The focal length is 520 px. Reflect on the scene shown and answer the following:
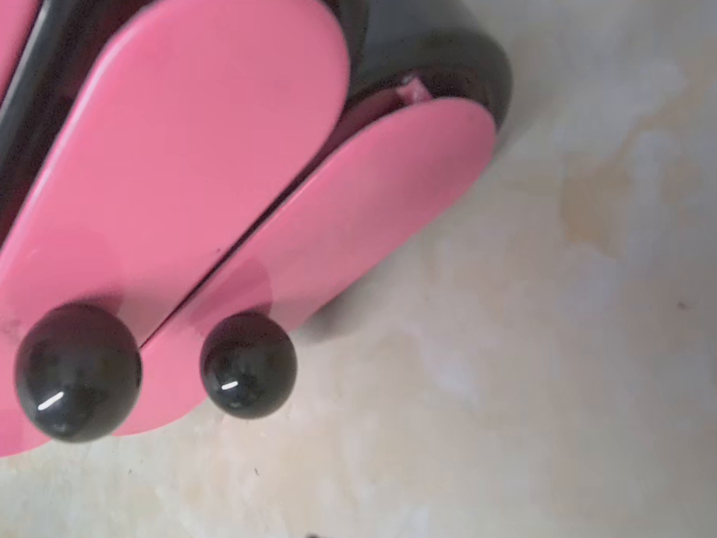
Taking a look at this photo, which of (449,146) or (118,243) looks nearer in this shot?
(118,243)

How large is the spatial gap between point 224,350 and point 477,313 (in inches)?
2.70

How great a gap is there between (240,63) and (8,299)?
0.068 meters

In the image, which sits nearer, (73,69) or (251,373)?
(73,69)

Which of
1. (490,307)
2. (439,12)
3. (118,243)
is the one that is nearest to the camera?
(118,243)

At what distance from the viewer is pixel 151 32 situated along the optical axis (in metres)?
0.068

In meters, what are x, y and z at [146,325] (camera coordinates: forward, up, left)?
(0.130, -0.014, 0.055)

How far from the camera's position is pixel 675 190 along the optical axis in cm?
13.5

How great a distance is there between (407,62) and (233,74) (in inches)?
1.88

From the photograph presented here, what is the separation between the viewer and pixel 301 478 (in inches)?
7.33

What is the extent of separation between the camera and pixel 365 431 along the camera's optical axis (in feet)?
0.569

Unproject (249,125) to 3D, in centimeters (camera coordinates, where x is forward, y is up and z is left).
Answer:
(9.0, 2.3, 1.9)

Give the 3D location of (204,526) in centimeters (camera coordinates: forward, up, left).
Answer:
(21.4, -10.1, 6.4)

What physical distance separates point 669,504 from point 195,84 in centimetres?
12.2

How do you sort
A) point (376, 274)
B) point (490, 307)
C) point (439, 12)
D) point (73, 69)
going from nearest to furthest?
1. point (73, 69)
2. point (439, 12)
3. point (490, 307)
4. point (376, 274)

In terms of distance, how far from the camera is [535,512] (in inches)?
5.70

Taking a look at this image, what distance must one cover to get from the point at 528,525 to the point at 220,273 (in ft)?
0.303

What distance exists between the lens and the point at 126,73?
0.231 ft

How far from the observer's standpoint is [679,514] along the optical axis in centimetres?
13.0

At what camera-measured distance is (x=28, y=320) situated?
105mm

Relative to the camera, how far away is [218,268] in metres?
0.127

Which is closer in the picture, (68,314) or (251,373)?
(68,314)

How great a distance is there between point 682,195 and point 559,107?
32 millimetres
